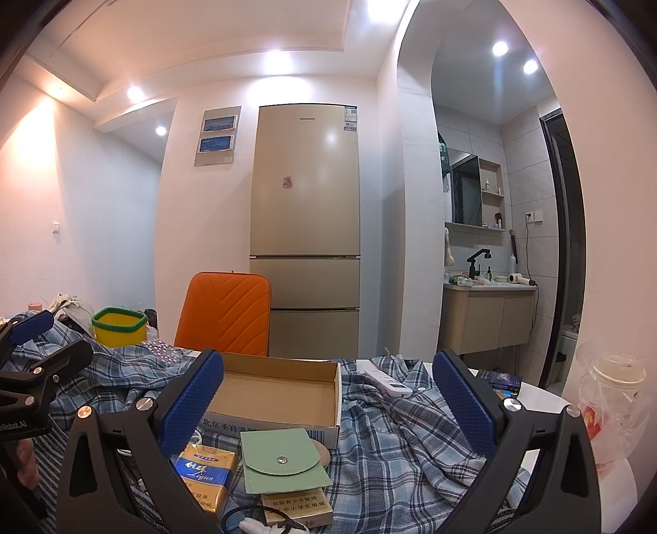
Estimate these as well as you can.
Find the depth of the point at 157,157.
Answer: 2.7 metres
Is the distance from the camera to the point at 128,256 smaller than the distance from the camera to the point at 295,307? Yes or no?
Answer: no
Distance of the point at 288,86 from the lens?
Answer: 1.5 metres
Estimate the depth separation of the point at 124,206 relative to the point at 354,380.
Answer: 1.9 metres
